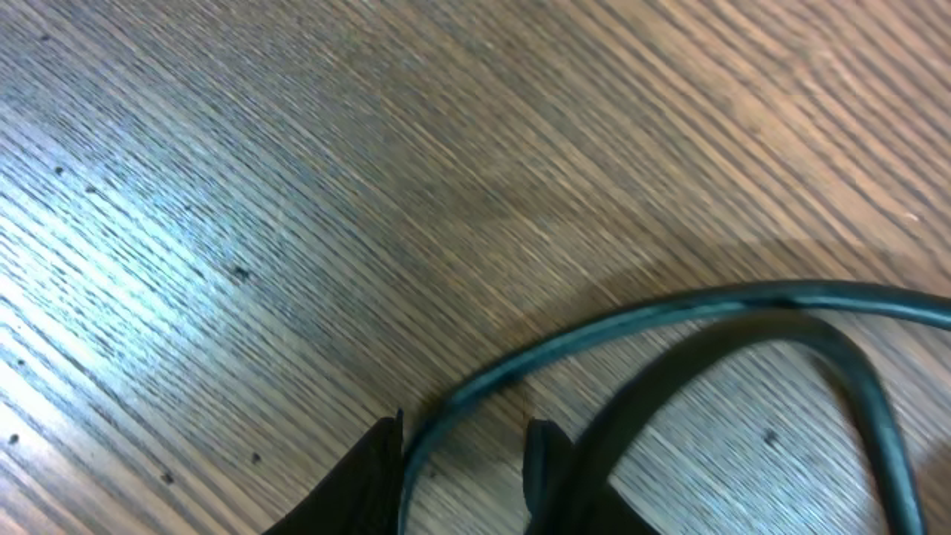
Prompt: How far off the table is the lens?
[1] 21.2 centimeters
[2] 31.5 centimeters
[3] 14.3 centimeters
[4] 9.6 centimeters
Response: 4

